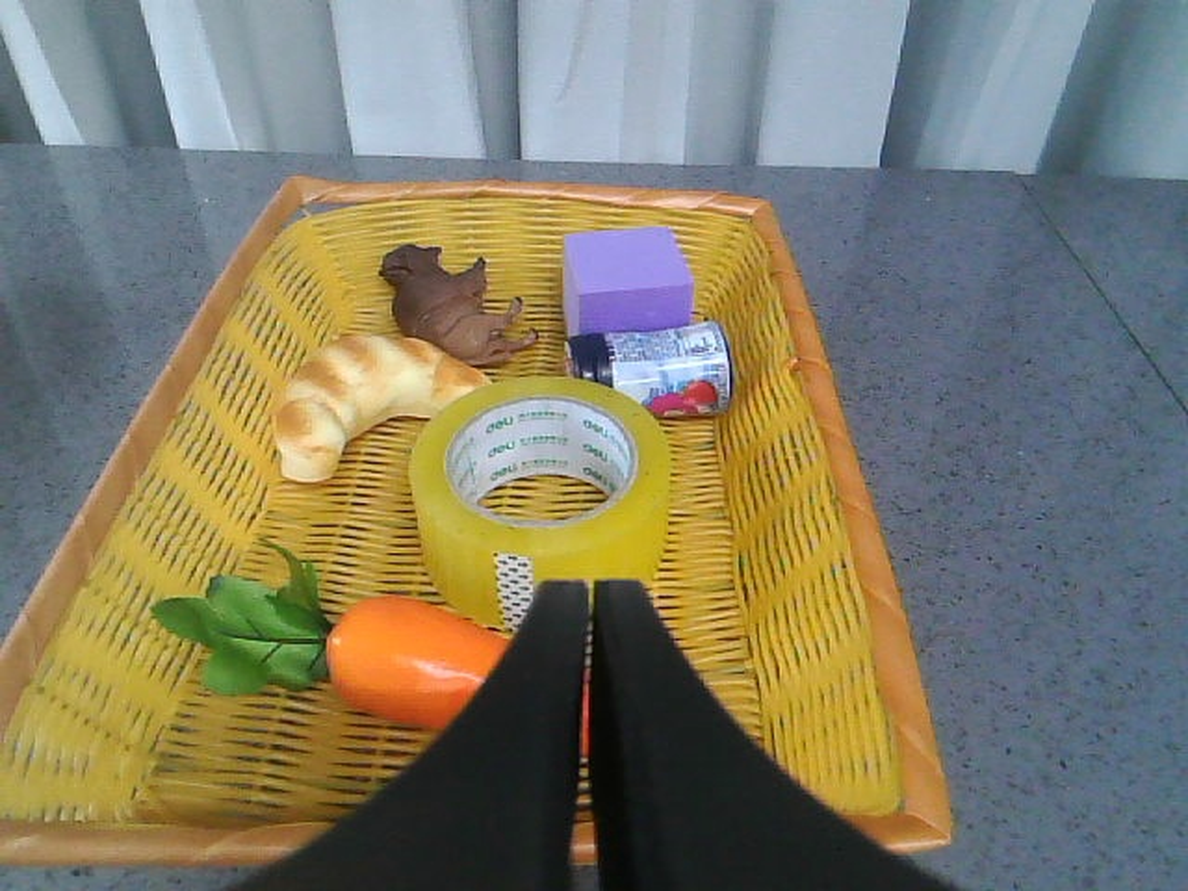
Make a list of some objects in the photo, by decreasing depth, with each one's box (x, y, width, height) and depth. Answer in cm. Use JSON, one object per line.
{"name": "brown toy animal", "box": [381, 245, 157, 121], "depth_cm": 49.5}
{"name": "purple cube", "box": [562, 226, 132, 110], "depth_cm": 46.5}
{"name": "small silver can", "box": [566, 321, 167, 97], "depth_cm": 44.4}
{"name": "croissant", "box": [275, 334, 215, 149], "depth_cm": 42.8}
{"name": "yellow tray", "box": [0, 176, 952, 689], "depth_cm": 36.9}
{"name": "yellow tape roll", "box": [410, 377, 260, 252], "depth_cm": 34.9}
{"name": "orange carrot", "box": [327, 596, 182, 134], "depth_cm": 32.0}

